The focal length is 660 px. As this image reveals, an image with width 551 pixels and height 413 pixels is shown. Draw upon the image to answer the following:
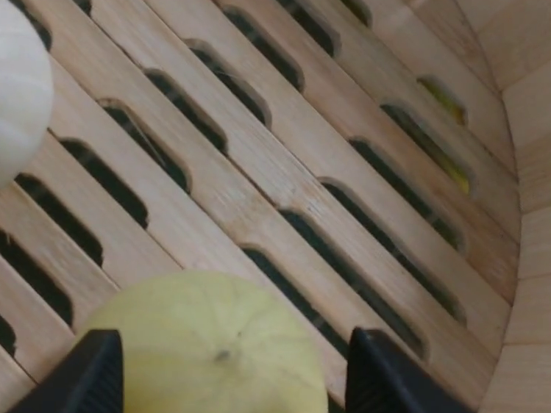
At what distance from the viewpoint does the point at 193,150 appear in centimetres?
17.0

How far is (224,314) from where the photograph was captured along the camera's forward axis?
129 millimetres

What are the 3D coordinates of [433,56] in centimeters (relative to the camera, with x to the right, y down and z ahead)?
(4.5, -4.3, 19.4)

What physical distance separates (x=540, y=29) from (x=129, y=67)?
104 mm

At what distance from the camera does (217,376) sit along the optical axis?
4.79 inches

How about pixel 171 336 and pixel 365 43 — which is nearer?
pixel 171 336

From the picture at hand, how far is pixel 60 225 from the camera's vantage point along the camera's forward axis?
0.522ft

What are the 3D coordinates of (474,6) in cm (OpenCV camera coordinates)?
(5.4, -5.5, 18.8)

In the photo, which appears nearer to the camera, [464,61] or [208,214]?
[208,214]

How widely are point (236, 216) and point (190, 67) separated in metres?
0.042

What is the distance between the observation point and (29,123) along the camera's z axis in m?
0.136

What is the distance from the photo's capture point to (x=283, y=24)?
186mm

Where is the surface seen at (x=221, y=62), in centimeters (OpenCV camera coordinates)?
(-1.5, -3.9, 17.9)

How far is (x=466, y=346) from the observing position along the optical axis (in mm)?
180

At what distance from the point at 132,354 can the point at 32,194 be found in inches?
2.28

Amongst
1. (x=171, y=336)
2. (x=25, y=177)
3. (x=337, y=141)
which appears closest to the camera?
(x=171, y=336)

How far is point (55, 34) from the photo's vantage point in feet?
0.546

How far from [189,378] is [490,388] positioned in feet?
0.297

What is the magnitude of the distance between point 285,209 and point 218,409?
6.7 centimetres

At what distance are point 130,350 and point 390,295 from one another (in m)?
0.078

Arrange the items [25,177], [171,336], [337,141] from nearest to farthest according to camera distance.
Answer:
[171,336] → [25,177] → [337,141]

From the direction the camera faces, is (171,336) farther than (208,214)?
No

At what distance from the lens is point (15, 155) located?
0.135 metres
